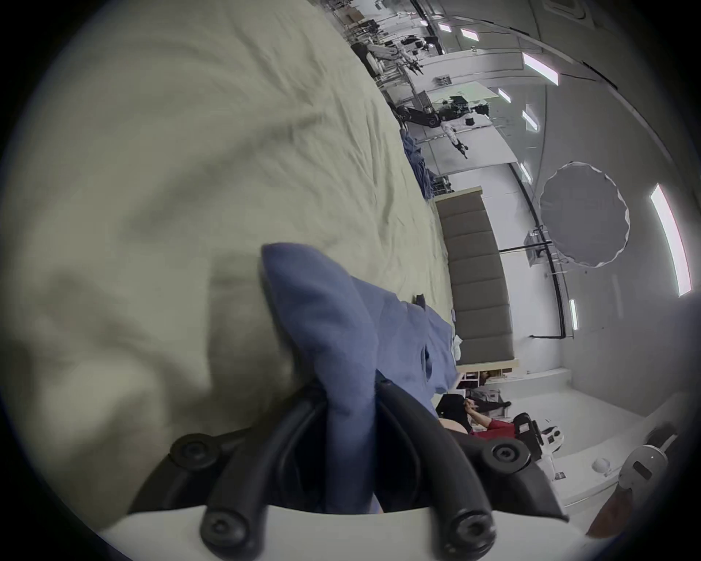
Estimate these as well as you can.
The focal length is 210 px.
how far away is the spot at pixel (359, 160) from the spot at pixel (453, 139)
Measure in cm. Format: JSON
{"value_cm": 275.0}

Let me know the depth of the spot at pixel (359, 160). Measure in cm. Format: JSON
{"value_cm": 22.0}

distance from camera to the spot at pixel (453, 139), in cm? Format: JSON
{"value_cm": 200.6}

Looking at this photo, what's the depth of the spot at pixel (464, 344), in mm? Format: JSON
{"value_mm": 1058}

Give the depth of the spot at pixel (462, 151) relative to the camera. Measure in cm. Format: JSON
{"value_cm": 214.2}

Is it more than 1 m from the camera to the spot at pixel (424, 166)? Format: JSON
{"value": false}

